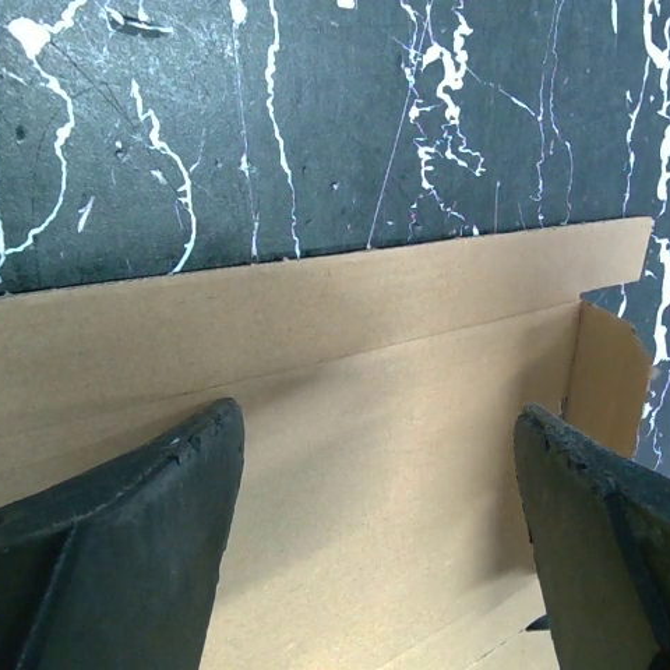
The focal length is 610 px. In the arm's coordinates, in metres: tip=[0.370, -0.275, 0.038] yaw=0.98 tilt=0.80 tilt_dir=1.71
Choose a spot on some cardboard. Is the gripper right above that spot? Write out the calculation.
Cardboard: pixel (380, 352)
Where the gripper would land: (325, 381)
Offset right in the image ~ 0.019 m
Offset up in the image ~ 0.004 m
Image right, in the arm's axes = (cos(yaw), sin(yaw)) = (cos(0.98), sin(0.98)) = (0.557, 0.830)
Image up, in the arm's axes = (-sin(yaw), cos(yaw)) = (-0.830, 0.557)
Move = offset right * image right + offset up * image up = 0.019 * (0.557, 0.830) + 0.004 * (-0.830, 0.557) = (0.007, 0.018) m
New position = tip + move = (0.370, -0.275) + (0.007, 0.018) = (0.377, -0.257) m
Length of the move = sqrt(0.007**2 + 0.018**2) = 0.019 m
Lined up (within 0.02 m)? 0.019 < 0.02, so yes
